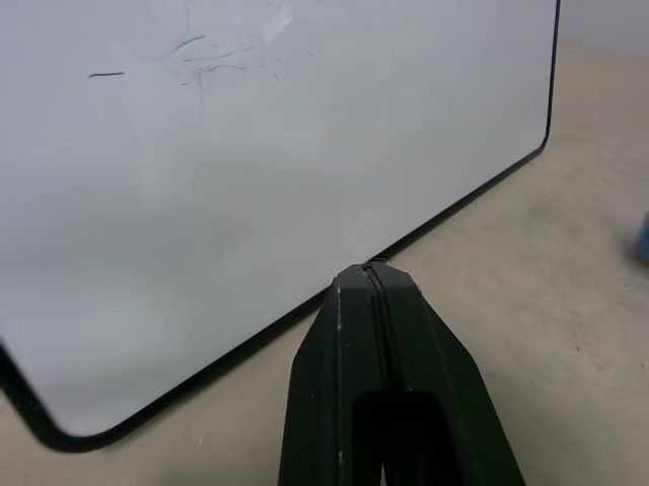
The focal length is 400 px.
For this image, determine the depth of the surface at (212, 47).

3.8in or so.

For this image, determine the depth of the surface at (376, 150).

5.7in or so.

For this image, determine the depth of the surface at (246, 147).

4.3in or so.

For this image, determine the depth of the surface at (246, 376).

4.9in or so.

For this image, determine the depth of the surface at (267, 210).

4.7in or so.

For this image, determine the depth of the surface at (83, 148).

3.3in or so.

